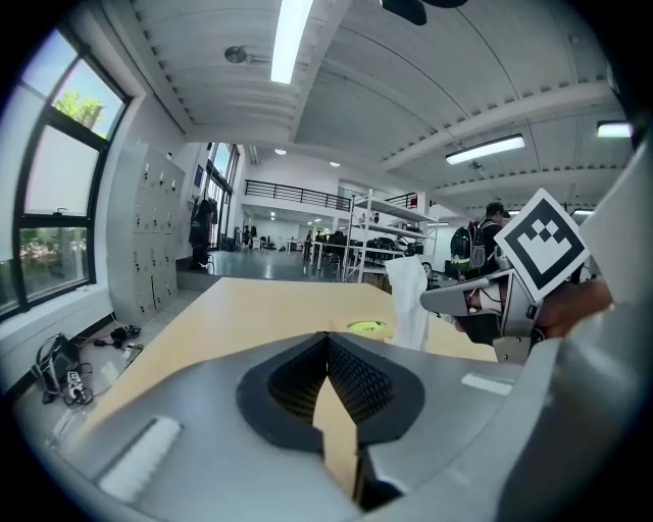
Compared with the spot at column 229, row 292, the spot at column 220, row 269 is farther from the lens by 1.96 m.
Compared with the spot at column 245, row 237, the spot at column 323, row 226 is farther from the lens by 0.78 m.
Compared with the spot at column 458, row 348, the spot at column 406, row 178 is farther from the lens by 2.71 m.
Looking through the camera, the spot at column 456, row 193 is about 2.94 m away.
